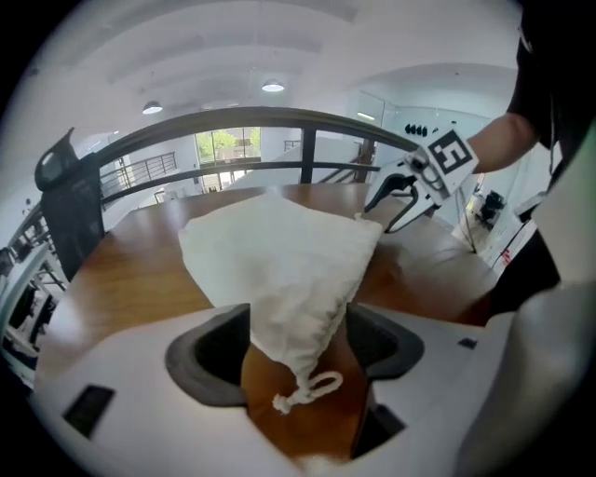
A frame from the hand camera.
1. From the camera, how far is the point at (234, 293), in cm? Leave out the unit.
14.3
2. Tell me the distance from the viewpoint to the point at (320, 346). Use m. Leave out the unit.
0.111
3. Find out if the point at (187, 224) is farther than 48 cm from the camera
nope
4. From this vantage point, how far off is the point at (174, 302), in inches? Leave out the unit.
5.2
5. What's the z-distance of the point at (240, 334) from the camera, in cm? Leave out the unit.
6.6
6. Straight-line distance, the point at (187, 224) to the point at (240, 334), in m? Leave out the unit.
0.288
